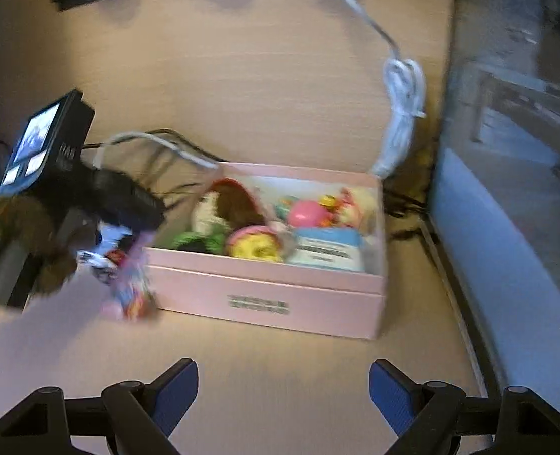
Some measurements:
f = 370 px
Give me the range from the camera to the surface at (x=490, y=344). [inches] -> Roughly 9.8 inches.
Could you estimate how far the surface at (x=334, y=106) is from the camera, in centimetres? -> About 46.2 centimetres.
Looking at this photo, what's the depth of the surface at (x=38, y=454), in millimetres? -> That's 50 millimetres.
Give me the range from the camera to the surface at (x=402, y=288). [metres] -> The camera is 0.370 metres from the surface at (x=402, y=288).
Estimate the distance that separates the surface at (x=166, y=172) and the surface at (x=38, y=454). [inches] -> approx 19.8 inches
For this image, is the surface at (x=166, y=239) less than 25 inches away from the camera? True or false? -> true
